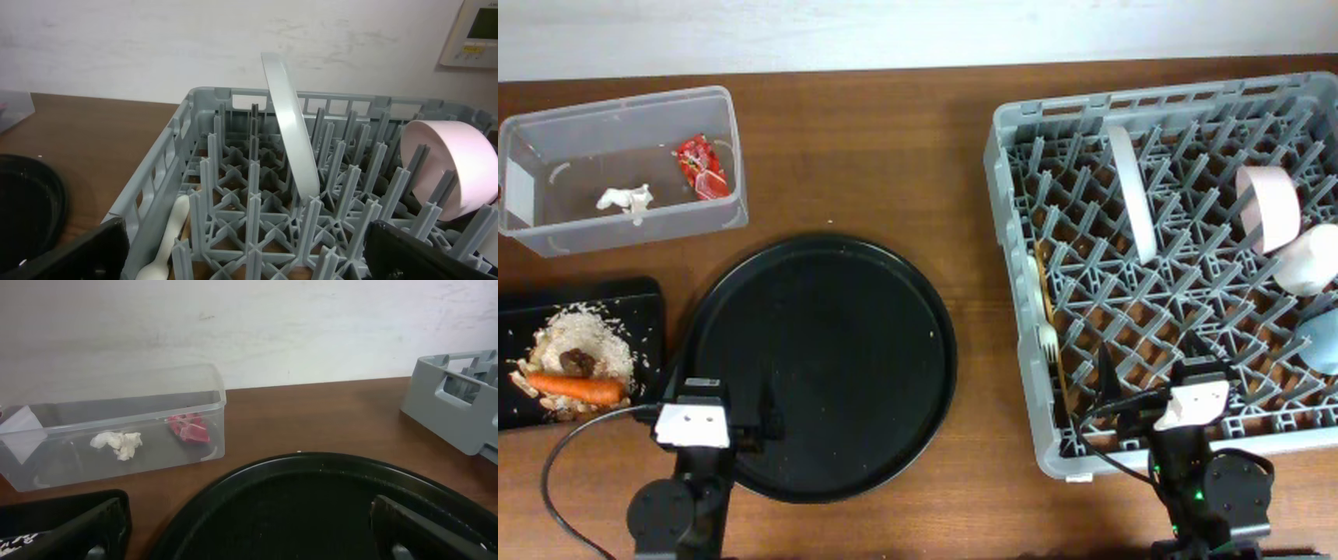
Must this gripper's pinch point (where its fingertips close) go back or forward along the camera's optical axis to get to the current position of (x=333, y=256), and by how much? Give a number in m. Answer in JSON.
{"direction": "forward", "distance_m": 0.078}

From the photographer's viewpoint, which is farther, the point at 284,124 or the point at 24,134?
the point at 24,134

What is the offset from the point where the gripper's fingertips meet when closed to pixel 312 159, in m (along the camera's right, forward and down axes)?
(0.061, 0.135, -0.017)

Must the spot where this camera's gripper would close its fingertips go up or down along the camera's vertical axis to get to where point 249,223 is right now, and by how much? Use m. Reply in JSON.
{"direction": "down", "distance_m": 0.042}

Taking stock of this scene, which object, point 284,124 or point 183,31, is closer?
point 284,124

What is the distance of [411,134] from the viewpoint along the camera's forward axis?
1.068 ft

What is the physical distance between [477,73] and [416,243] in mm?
678

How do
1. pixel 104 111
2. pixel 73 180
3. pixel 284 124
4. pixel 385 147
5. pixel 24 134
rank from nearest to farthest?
pixel 284 124
pixel 385 147
pixel 73 180
pixel 24 134
pixel 104 111

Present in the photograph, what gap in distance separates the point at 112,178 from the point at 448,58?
69.1 centimetres

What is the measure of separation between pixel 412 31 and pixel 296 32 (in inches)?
9.44

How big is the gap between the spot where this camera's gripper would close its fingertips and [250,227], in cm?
15.1

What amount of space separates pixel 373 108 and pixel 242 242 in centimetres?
34.6

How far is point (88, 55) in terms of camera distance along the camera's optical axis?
61.0 centimetres

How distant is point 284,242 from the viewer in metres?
0.278

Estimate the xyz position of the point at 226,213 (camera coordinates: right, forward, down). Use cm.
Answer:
(-2.5, 30.9, 8.9)

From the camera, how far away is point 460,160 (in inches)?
9.57

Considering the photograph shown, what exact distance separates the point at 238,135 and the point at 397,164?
0.274 metres

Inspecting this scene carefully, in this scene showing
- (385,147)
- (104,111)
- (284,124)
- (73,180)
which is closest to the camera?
(284,124)

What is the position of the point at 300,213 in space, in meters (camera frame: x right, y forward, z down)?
(0.064, 0.300, 0.087)

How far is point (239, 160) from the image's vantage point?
1.354 feet

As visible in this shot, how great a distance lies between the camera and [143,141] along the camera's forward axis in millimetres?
481

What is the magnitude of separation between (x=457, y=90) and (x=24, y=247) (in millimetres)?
809

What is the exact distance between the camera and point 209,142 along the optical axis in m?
0.316

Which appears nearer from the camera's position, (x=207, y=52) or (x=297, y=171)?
(x=297, y=171)

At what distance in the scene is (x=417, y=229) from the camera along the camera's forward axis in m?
0.232

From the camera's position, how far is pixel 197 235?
24.7 centimetres

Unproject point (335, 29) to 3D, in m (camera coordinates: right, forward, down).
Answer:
(0.189, 0.532, -0.235)
